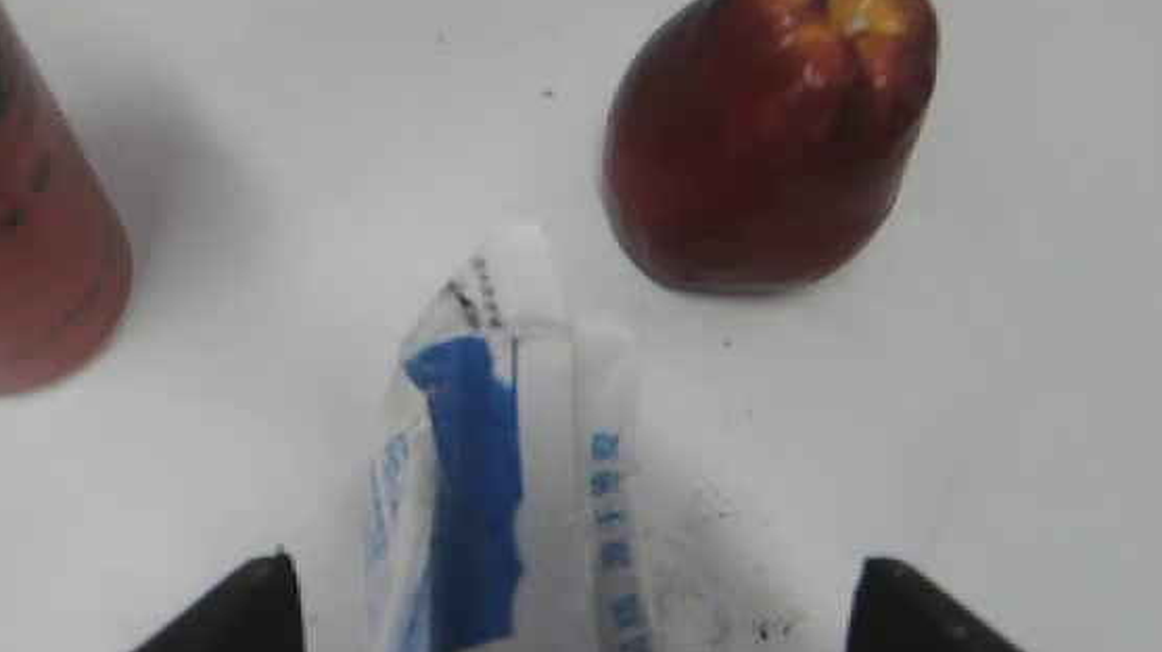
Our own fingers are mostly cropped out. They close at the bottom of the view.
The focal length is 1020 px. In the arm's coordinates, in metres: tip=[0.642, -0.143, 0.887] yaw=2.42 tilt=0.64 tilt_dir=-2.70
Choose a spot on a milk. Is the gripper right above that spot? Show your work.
Milk: at (513, 604)
Spot straight below the gripper: (559, 638)
Error right in the image: about -0.005 m
Error up in the image: about 0.005 m
Image right, in the arm's axes = (cos(yaw), sin(yaw)) = (cos(2.42), sin(2.42)) = (-0.751, 0.661)
Image up, in the arm's axes = (-sin(yaw), cos(yaw)) = (-0.661, -0.751)
Move = error right * image right + error up * image up = -0.005 * (-0.751, 0.661) + 0.005 * (-0.661, -0.751) = (0.000, -0.007) m
Goal = tip + move = (0.642, -0.143) + (0.000, -0.007) = (0.642, -0.150) m
Distance to move = sqrt(0.000^2 + (-0.007)^2) = 0.007 m
Lined up (within 0.02 m)? 0.007 < 0.02, so yes
